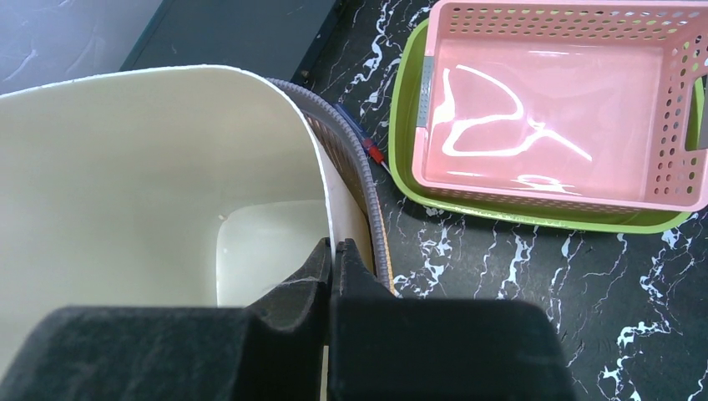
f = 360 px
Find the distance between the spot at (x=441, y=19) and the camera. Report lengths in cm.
roughly 40.9 centimetres

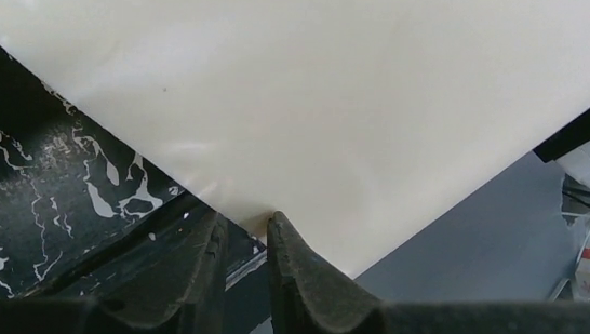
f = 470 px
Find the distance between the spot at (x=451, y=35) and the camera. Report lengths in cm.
roughly 15.4 centimetres

